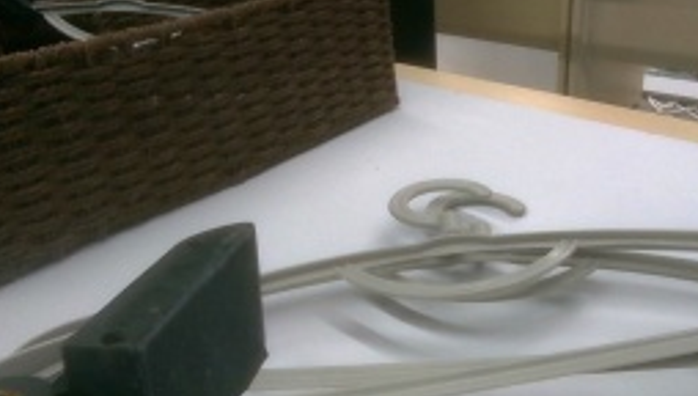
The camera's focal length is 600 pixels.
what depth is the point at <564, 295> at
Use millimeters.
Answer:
About 299 mm from the camera.
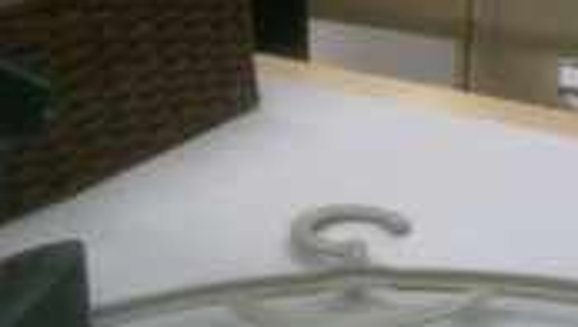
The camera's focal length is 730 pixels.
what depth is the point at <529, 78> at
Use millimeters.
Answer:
About 2196 mm from the camera.
